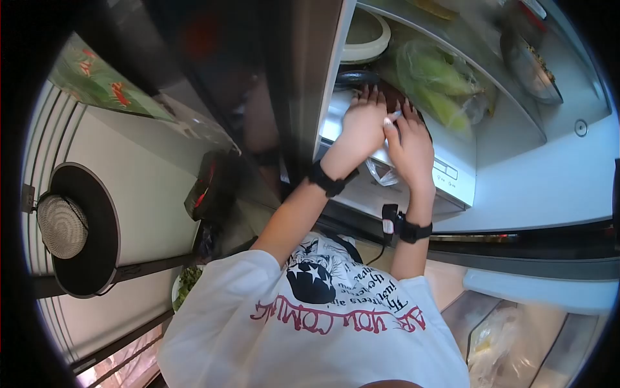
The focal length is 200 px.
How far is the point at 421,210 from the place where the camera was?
30.5 cm

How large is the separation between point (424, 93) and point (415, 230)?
262 millimetres

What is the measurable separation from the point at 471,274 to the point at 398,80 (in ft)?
1.312

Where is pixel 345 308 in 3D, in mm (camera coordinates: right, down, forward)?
(26, 140, 242)

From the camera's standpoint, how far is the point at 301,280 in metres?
0.267

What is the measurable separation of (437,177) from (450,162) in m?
0.059

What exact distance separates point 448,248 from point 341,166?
1.022 ft

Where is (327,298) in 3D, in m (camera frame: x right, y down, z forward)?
(0.002, 0.135, 0.264)

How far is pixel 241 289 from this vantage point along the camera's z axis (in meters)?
0.211

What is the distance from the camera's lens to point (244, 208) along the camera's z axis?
1213 millimetres

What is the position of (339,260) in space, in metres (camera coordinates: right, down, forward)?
(0.025, 0.103, 0.355)

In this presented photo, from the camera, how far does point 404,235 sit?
1.101 ft

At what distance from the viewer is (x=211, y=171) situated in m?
0.830

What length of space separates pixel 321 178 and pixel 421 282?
25.4 centimetres

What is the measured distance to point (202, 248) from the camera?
1045 millimetres

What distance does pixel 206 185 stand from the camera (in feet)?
2.781

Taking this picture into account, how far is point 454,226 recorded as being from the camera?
42.4cm
